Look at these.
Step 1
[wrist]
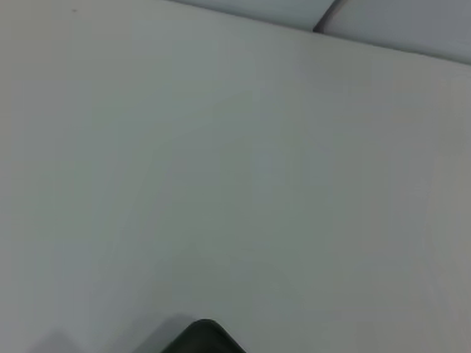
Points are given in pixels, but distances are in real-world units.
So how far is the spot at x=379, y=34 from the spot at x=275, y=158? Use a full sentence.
The real-world distance between the spot at x=379, y=34 and the spot at x=275, y=158 is approximately 9.0 cm.

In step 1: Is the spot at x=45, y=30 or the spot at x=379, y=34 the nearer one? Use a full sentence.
The nearer to the camera, of the spot at x=45, y=30 and the spot at x=379, y=34, is the spot at x=45, y=30.

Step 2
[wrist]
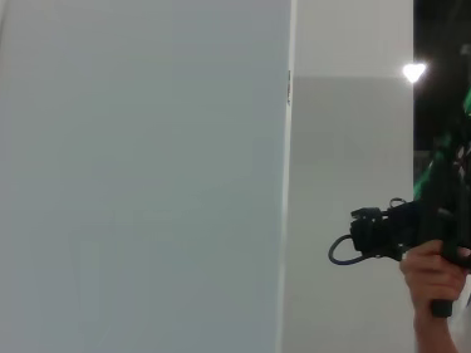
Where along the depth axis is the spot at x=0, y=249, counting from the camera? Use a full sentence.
The range from the camera to the spot at x=0, y=249 is 91.2 cm.

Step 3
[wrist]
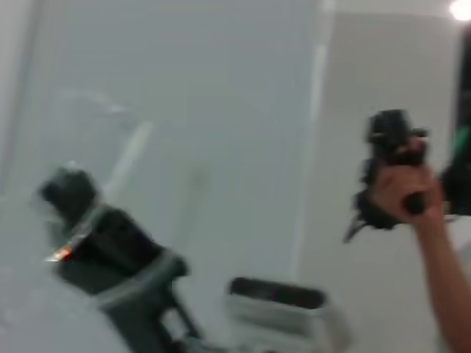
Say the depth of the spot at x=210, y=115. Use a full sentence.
The camera's distance to the spot at x=210, y=115 comes out to 97.7 cm.

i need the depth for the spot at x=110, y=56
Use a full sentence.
The z-distance from the camera to the spot at x=110, y=56 is 100.9 cm.

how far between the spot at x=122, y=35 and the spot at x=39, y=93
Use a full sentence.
The distance of the spot at x=122, y=35 from the spot at x=39, y=93 is about 13.3 cm.

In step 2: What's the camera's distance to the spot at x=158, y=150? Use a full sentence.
The depth of the spot at x=158, y=150 is 94.5 cm.

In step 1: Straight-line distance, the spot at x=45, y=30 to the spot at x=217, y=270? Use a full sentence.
The 3D distance between the spot at x=45, y=30 and the spot at x=217, y=270 comes to 12.4 cm.

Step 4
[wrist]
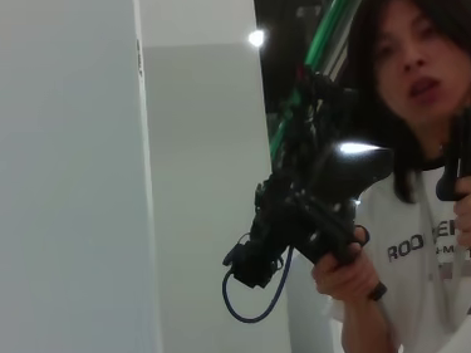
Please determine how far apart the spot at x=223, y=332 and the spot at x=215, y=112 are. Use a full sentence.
The estimated distance from the spot at x=215, y=112 to the spot at x=223, y=332 is 60.3 cm.

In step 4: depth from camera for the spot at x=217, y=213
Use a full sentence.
The depth of the spot at x=217, y=213 is 203.6 cm.

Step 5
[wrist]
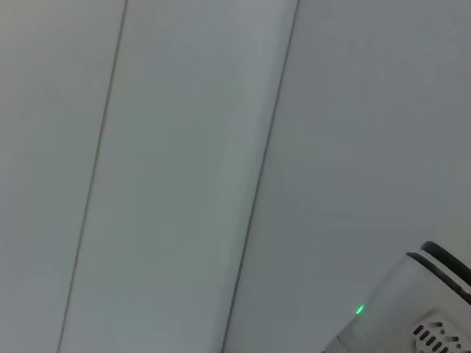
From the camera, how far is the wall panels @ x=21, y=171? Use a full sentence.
The wall panels @ x=21, y=171 appear at a camera distance of 63.5 cm.

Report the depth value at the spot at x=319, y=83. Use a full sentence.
The camera is separated from the spot at x=319, y=83 by 105.4 cm.

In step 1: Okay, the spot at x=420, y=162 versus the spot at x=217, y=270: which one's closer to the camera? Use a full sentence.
Looking at the spot at x=420, y=162 and the spot at x=217, y=270, what sits nearer the lens is the spot at x=217, y=270.

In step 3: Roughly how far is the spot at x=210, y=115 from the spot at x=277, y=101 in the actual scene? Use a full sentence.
From the spot at x=210, y=115 to the spot at x=277, y=101 it is 8.5 cm.

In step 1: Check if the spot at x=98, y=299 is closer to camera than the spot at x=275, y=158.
Yep.

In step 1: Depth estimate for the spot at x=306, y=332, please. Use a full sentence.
The camera sees the spot at x=306, y=332 at a depth of 30.5 cm.

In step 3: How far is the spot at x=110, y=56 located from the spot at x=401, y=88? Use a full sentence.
A straight line from the spot at x=110, y=56 to the spot at x=401, y=88 would be 131.0 cm long.

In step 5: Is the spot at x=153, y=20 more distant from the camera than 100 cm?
Nope.

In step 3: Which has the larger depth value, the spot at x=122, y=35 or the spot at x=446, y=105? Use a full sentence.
Of the spot at x=122, y=35 and the spot at x=446, y=105, the more distant from the viewpoint is the spot at x=446, y=105.

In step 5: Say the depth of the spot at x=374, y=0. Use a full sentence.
The distance from the camera to the spot at x=374, y=0 is 102.8 cm.

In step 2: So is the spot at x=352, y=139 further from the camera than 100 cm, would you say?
Yep.

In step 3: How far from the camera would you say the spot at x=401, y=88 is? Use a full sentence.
The spot at x=401, y=88 sits 216.5 cm from the camera.

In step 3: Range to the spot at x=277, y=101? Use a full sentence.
The depth of the spot at x=277, y=101 is 97.6 cm.

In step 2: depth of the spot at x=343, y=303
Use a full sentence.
Along the camera's viewing axis, the spot at x=343, y=303 is 201.5 cm out.

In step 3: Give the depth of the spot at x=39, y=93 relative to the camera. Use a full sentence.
The spot at x=39, y=93 lies at roughly 100.4 cm from the camera.

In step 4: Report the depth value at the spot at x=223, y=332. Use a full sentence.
The camera's distance to the spot at x=223, y=332 comes out to 194.0 cm.

